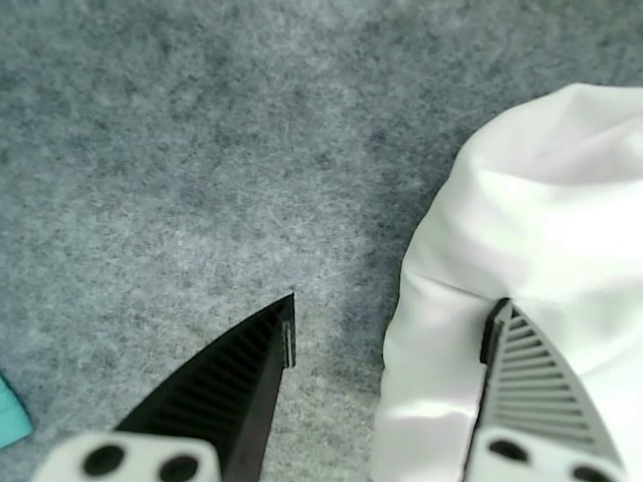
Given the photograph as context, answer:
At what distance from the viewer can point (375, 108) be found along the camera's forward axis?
12.9 cm

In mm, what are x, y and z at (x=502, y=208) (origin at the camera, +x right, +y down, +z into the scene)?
(52, -8, 125)

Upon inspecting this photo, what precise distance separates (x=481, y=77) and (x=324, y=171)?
5.0 cm

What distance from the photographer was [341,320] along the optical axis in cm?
15.5

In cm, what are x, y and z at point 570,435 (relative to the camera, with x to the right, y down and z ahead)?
(4.3, 3.3, 7.6)

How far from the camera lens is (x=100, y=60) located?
0.12 m

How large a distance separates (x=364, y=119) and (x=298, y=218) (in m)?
0.04

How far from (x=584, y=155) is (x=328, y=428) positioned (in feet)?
0.41

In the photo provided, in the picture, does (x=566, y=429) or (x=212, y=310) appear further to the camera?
(x=212, y=310)

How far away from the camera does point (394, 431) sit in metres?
0.15

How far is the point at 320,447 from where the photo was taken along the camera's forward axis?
17.6cm

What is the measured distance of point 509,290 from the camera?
13.1 cm

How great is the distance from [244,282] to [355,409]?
6.5cm

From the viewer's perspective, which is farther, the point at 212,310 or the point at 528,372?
the point at 212,310

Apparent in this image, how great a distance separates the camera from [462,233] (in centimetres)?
12.7

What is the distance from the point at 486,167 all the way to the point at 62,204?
12.5 cm

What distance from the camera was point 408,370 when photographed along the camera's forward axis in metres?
0.15

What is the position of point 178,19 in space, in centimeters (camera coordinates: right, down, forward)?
(-3.5, -5.7, 12.1)

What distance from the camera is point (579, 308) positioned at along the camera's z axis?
13.3 centimetres

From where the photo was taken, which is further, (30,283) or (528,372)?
(30,283)

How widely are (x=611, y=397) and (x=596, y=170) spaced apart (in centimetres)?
7.2
